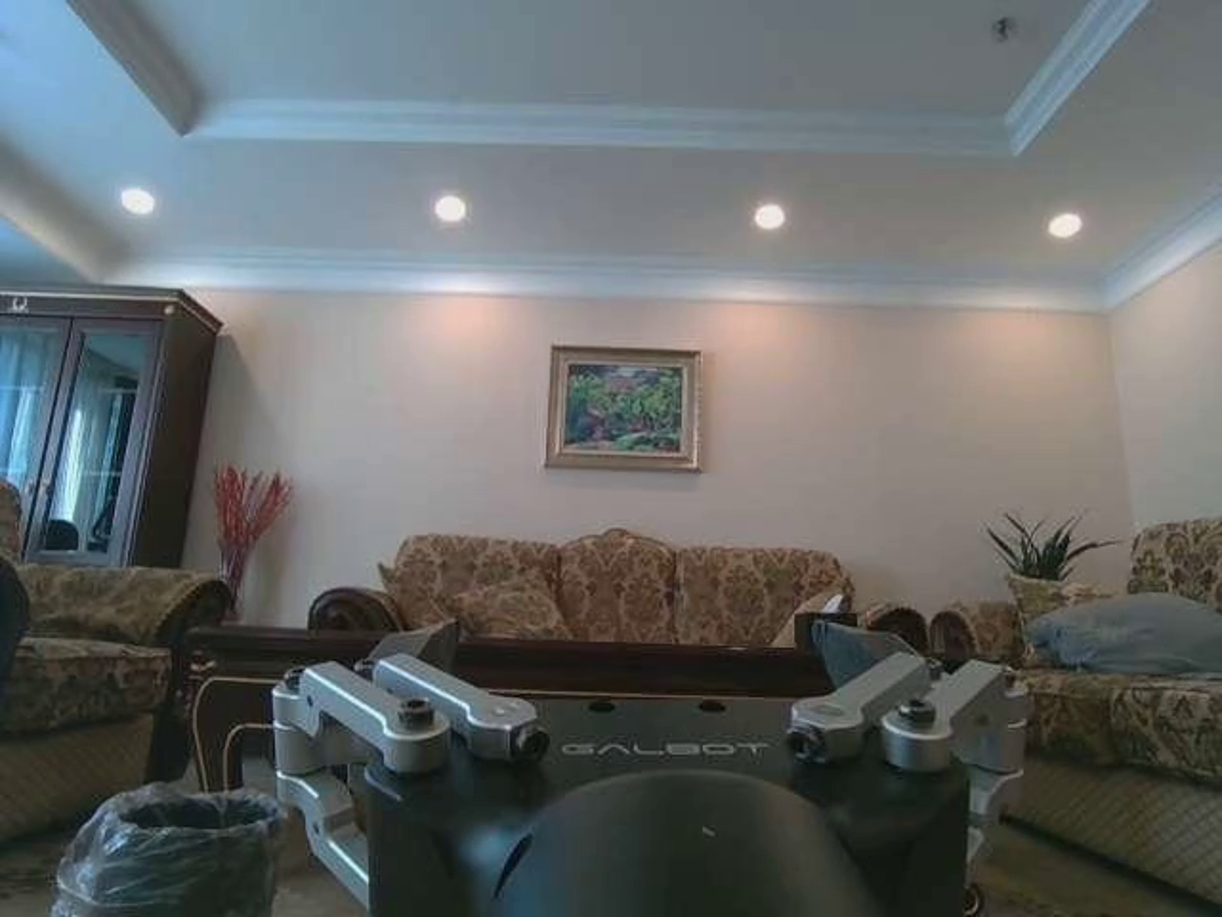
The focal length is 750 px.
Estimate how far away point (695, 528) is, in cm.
371.8
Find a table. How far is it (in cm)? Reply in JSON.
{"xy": [573, 665], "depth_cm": 155.7}
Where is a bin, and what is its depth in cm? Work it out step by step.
Position in the image: (170, 851)
Endpoints: (65, 850), (277, 850)
Apparent span = 277 - 65 = 212 px
Real span ≈ 27.1 cm
Depth = focal length * real span / apparent span = 750 * 27.1 / 212 = 95.9 cm
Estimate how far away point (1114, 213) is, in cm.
345.1
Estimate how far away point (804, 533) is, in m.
3.704
